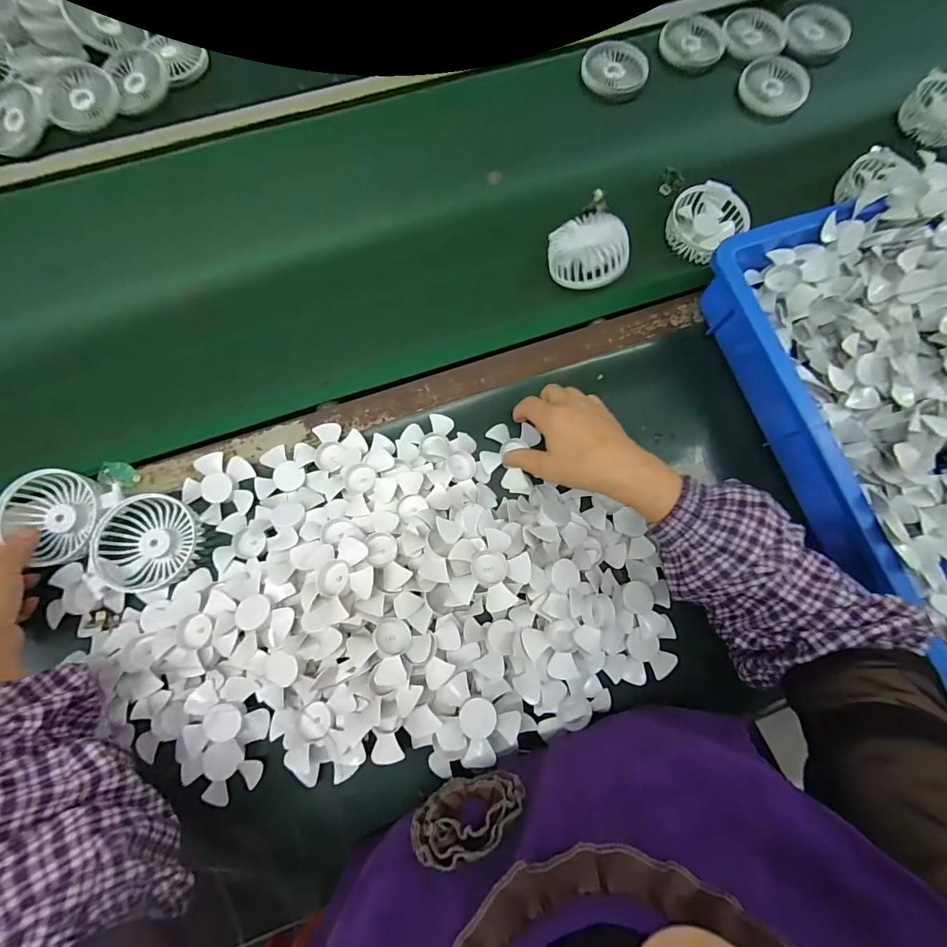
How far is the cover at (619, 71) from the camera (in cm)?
58.2
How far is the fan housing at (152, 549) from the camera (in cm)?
39.7
